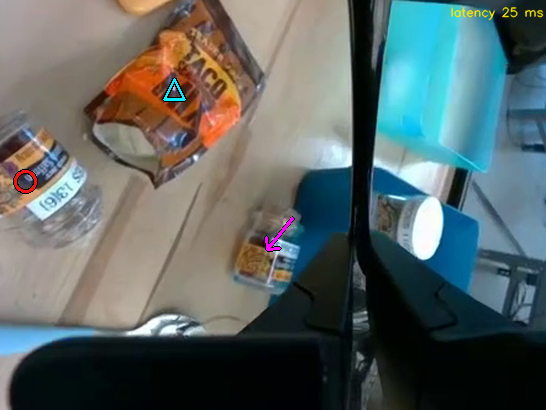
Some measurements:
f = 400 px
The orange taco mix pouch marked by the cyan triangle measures 2.5 inches across.
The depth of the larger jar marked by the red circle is 6.3 inches.
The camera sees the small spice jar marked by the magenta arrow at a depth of 10.7 inches.
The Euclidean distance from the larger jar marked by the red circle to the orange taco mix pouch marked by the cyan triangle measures 3.6 inches.
